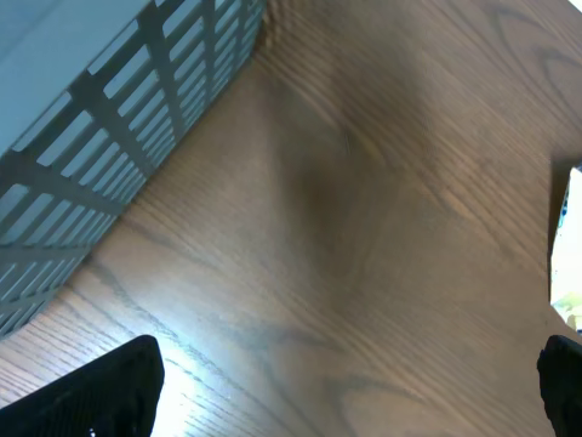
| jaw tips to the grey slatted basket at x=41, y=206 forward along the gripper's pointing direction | 9.6 cm |
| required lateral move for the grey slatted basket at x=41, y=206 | Left |
